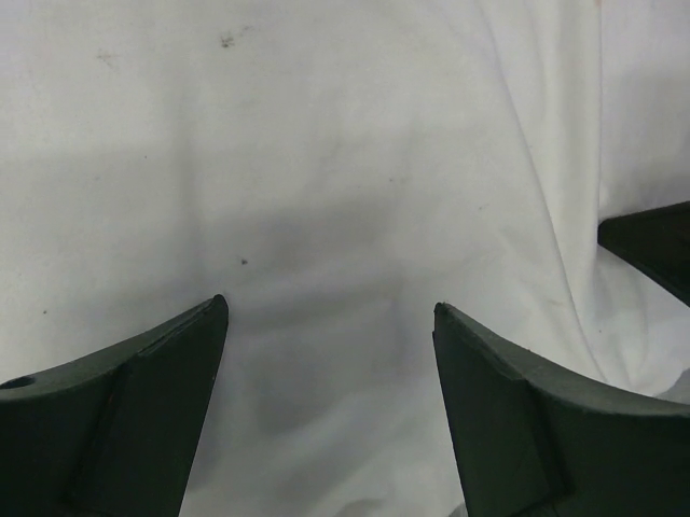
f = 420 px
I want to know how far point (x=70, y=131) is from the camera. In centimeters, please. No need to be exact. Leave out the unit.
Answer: 13
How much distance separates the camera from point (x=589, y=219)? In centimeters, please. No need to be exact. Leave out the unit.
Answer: 24
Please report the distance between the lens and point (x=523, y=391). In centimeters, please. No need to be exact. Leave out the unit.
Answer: 8
